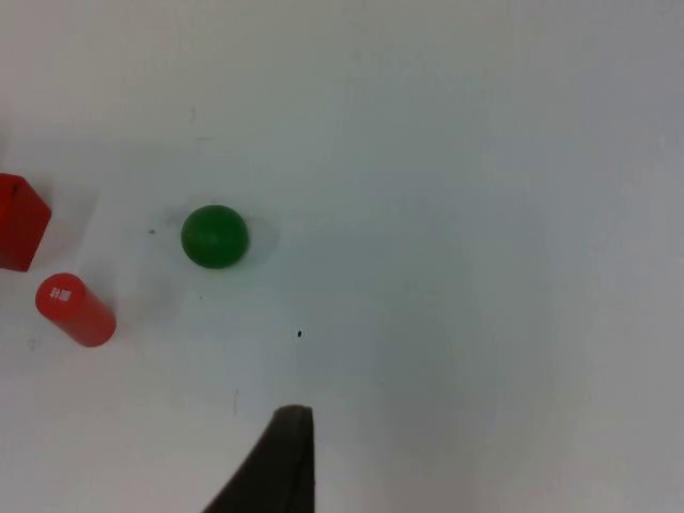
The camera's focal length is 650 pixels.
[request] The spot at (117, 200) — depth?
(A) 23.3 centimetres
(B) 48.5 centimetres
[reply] (B)
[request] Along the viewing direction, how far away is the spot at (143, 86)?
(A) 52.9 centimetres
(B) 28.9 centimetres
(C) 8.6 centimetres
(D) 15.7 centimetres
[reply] (A)
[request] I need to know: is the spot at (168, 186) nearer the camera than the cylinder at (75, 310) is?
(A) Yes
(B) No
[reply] (B)
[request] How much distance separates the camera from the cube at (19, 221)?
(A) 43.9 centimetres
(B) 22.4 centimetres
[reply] (A)
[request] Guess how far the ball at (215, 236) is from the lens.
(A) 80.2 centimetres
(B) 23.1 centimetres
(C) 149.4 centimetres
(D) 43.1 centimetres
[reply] (D)
